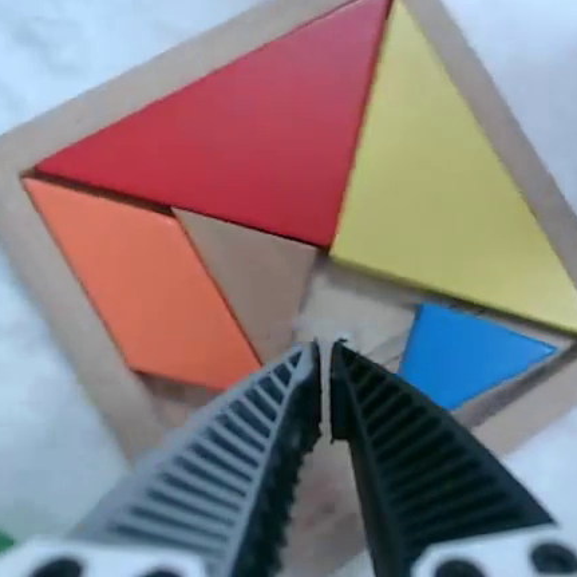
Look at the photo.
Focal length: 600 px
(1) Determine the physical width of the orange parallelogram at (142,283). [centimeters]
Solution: around 2.6 centimeters
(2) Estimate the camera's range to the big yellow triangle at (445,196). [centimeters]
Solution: around 14.6 centimeters
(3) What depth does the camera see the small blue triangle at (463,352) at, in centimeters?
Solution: around 14.5 centimeters
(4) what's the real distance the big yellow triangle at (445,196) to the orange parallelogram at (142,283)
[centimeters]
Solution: around 7.3 centimeters
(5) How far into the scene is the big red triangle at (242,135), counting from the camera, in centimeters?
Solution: around 14.3 centimeters
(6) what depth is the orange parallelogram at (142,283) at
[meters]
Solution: around 0.138 meters
